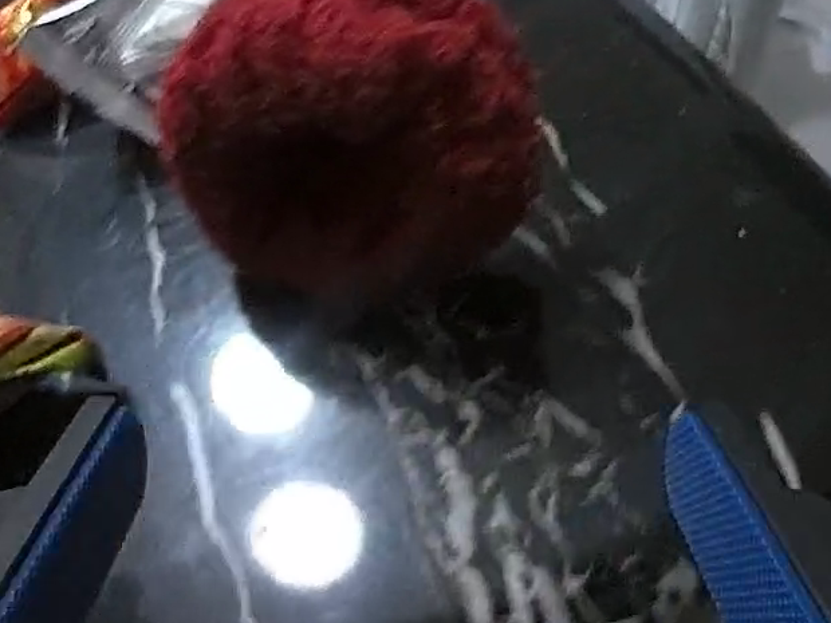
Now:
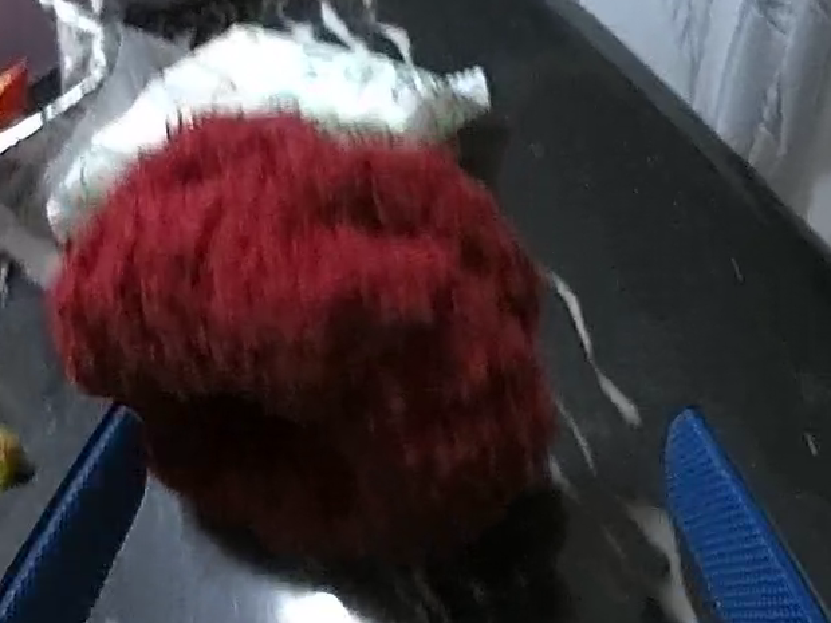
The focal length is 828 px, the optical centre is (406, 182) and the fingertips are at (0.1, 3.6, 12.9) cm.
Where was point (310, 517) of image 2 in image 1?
[348, 260]
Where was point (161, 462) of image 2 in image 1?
[230, 228]
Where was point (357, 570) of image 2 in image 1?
[382, 318]
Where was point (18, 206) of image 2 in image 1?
[89, 59]
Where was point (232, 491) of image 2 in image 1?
[283, 250]
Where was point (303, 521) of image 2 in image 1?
[341, 267]
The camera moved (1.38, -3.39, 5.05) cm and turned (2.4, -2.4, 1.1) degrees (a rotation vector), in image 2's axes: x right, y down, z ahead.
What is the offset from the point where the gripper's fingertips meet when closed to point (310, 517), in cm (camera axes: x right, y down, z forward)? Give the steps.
Match in image 1: (348, 260)
Lens distortion: too large to triangulate
Depth by eye ≈ 13.8 cm
Right of the camera ≈ -1.7 cm
Down from the camera ≈ 6.0 cm
From the fingertips = (right, down, depth) − fingertips = (-1.7, 6.0, 13.8) − (0.1, 3.6, 12.9) = (-1.8, 2.4, 0.9) cm
Would the fingertips close on that exact spot? no
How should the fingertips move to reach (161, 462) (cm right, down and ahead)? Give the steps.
Match in image 1: (230, 228)
Lens distortion: too large to triangulate
Depth by eye ≈ 14.8 cm
Right of the camera ≈ -4.7 cm
Down from the camera ≈ 5.4 cm
From the fingertips = (right, down, depth) − fingertips = (-4.7, 5.4, 14.8) − (0.1, 3.6, 12.9) = (-4.8, 1.8, 1.9) cm
Would the fingertips close on that exact spot? no
